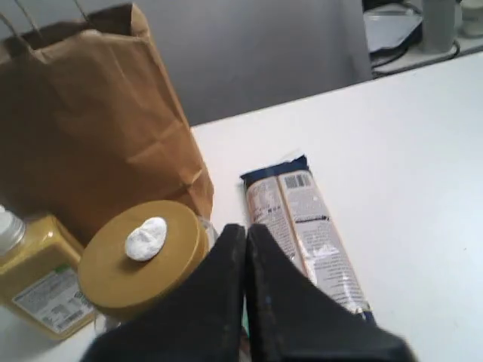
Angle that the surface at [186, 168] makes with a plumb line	14°
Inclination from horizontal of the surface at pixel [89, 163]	86°
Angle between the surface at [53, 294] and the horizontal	89°
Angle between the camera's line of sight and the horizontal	41°
